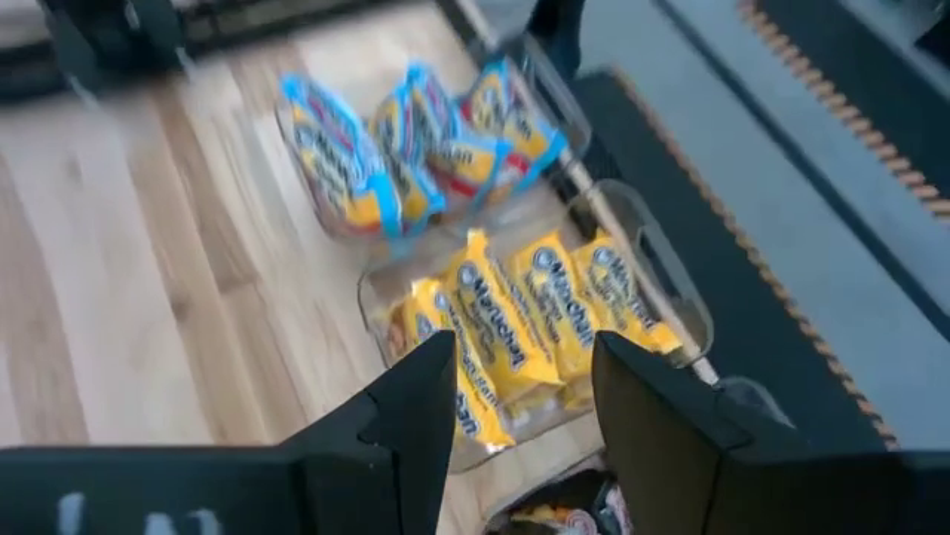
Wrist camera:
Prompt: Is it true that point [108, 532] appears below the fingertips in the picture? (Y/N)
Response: Y

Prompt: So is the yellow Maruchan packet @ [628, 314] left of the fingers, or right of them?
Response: right

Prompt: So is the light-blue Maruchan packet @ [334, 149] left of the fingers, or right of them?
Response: left

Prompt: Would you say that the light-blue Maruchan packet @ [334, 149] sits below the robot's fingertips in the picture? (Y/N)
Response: N

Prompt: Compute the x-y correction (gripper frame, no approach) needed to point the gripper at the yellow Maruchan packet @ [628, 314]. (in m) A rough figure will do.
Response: right by 0.12m, down by 0.13m

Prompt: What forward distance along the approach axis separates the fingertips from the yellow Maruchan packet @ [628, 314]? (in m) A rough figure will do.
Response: 0.29m

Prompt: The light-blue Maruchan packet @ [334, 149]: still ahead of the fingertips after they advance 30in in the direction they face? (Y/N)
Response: N

